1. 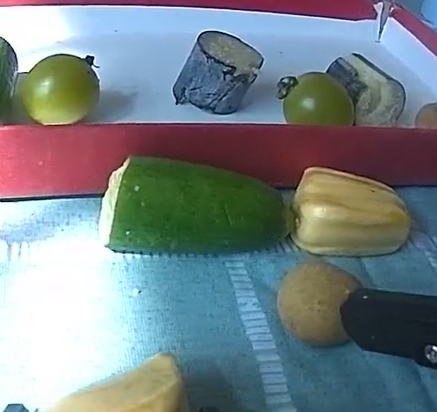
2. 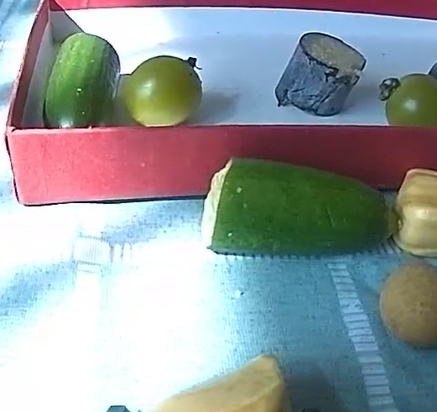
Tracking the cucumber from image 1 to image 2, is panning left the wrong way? yes
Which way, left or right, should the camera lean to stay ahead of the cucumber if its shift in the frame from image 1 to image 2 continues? right
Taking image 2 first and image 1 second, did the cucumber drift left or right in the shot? left
